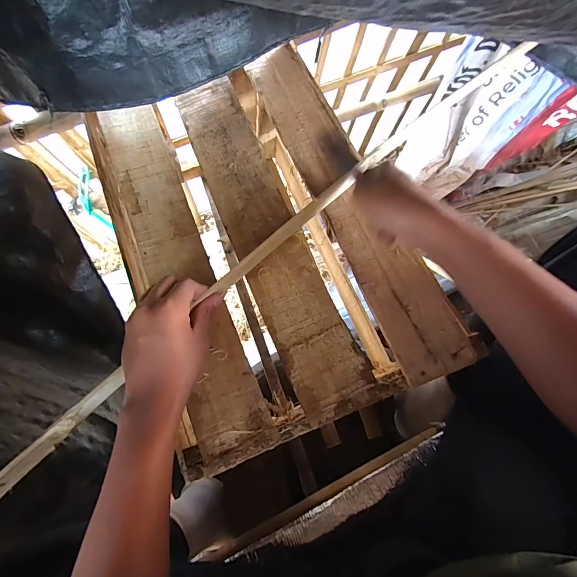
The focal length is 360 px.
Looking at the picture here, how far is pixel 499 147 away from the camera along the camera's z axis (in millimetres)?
891

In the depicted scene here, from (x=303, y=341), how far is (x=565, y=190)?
1.224 m

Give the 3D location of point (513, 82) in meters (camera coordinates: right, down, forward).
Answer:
(0.455, -0.420, 0.741)

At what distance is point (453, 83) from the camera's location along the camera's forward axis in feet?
2.617

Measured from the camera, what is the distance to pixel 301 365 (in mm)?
401

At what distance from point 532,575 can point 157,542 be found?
284mm

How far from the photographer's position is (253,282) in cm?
43.4

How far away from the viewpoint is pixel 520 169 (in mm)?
1387

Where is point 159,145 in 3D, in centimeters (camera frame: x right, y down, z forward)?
(-17.9, -19.8, 48.5)

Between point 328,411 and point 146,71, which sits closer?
point 328,411

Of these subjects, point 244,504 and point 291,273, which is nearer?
point 291,273

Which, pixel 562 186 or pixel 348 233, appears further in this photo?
pixel 562 186

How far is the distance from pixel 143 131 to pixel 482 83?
27.36 inches

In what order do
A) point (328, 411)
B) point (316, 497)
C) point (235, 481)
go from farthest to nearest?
point (235, 481) > point (316, 497) > point (328, 411)

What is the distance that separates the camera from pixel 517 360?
337 mm

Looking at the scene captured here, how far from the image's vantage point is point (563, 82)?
74.3cm

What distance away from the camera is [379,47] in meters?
0.891

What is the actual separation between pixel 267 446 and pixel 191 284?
17.8 centimetres

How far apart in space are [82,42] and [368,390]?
20.07 inches

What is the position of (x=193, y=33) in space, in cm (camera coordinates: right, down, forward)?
(-12.3, -32.8, 44.7)

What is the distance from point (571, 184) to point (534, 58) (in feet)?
2.279

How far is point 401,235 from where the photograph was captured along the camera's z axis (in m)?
0.371

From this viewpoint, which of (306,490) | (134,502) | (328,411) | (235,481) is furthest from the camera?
(235,481)
